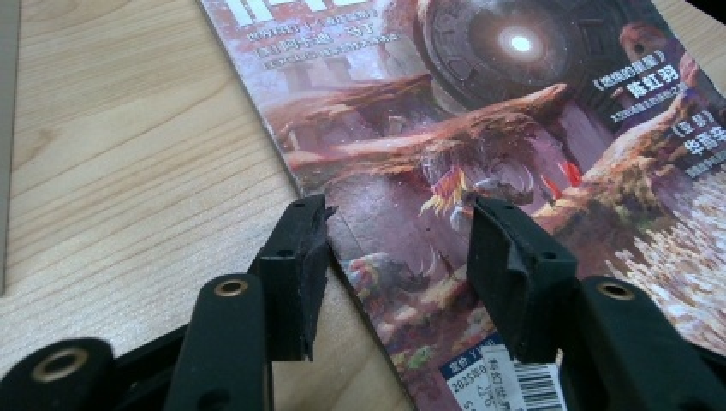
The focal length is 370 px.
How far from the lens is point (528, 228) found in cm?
7.9

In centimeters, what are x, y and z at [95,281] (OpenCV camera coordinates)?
(-7.1, 2.0, 9.8)

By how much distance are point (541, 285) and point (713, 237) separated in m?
0.109

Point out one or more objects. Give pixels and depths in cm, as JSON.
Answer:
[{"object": "magazine", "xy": [480, 110], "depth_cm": 14.7}]

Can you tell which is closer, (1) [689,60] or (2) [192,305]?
(2) [192,305]

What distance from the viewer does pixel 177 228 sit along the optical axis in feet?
0.357

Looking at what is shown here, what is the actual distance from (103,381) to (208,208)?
6.8 cm

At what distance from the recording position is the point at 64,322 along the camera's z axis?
9.2 cm

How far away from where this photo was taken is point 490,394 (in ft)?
0.264

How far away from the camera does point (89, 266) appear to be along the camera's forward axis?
100mm

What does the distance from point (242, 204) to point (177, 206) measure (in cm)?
1.9

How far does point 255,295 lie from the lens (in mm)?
64

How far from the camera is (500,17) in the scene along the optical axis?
0.563ft

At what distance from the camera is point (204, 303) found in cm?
6.2

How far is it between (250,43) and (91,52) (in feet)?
0.194

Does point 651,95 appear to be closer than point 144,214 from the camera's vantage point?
No

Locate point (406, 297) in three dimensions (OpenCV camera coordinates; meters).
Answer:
(0.010, 0.022, 0.090)

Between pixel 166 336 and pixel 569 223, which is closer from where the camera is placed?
pixel 166 336
